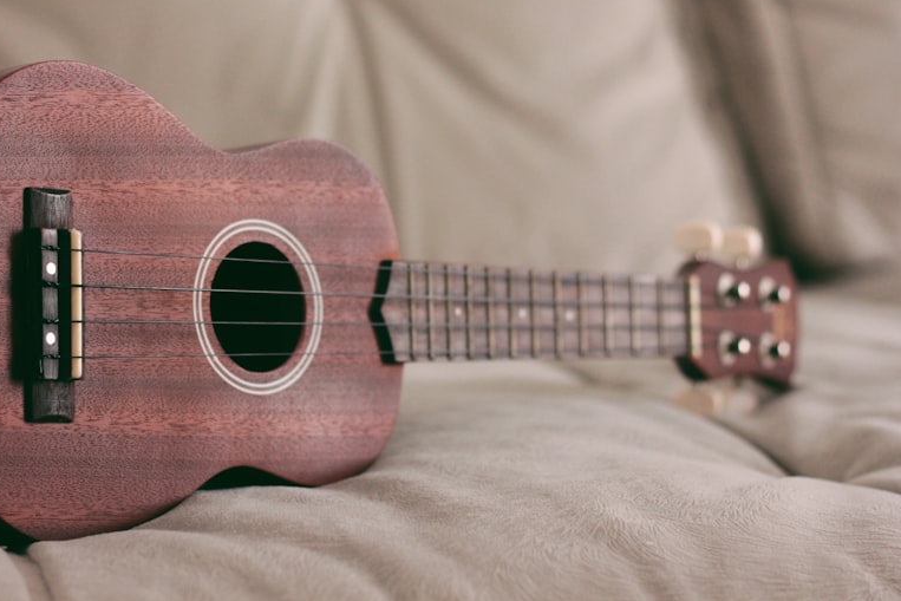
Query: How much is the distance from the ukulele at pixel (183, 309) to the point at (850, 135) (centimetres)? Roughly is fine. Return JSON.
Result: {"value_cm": 61}
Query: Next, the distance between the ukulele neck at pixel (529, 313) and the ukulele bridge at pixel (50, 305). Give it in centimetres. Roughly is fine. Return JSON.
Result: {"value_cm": 29}
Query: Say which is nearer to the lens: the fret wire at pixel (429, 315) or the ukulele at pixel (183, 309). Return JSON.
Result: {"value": "ukulele"}
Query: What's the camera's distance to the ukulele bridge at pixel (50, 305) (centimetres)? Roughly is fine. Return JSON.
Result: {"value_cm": 59}
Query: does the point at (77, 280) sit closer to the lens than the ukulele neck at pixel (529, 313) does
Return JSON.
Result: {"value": true}
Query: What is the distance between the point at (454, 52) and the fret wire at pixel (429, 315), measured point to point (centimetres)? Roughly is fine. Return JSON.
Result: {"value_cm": 28}
